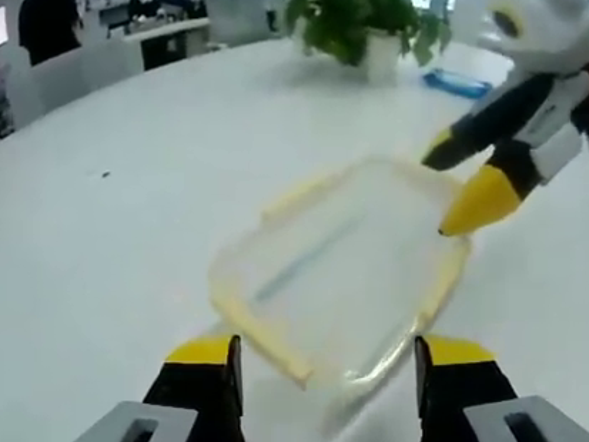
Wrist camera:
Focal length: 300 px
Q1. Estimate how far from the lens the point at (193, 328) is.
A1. 204mm.

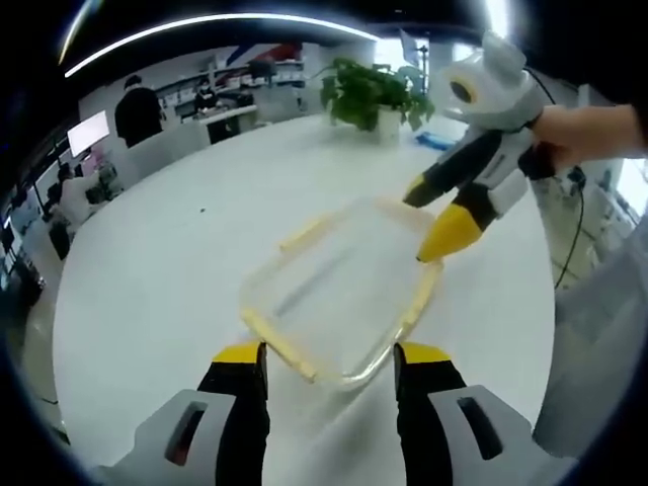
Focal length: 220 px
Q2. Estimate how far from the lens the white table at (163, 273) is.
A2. 241mm.

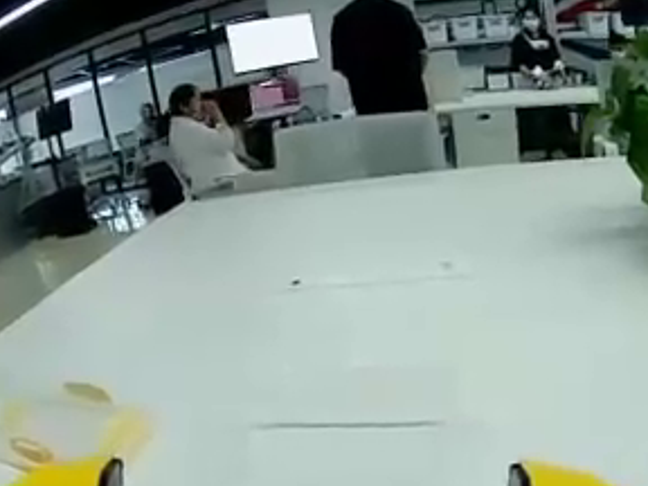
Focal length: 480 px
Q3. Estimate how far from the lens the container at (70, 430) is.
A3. 393mm.

